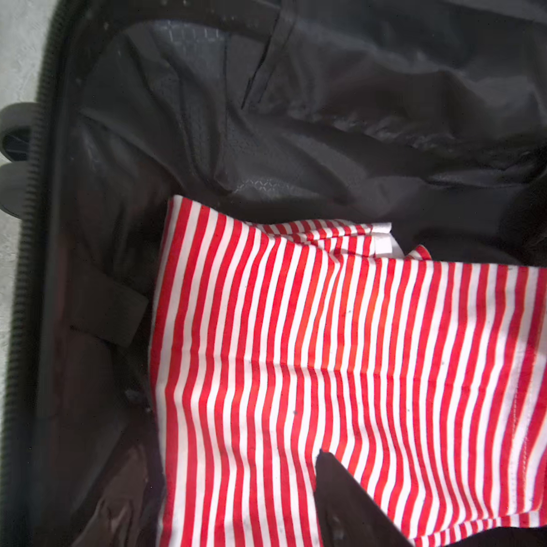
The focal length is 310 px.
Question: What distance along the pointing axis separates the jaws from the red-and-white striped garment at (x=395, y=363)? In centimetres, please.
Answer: About 9.2 cm.

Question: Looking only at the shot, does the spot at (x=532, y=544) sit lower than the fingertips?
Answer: Yes.

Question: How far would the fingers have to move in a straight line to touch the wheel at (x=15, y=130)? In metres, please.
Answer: About 0.169 m.

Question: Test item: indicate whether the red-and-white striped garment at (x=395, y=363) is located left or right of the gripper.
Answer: Right.

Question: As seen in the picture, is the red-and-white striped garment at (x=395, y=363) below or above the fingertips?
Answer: Above.

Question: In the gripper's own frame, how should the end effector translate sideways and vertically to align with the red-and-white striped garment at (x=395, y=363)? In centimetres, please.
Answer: 10.7 cm to the right, then 4.0 cm down.

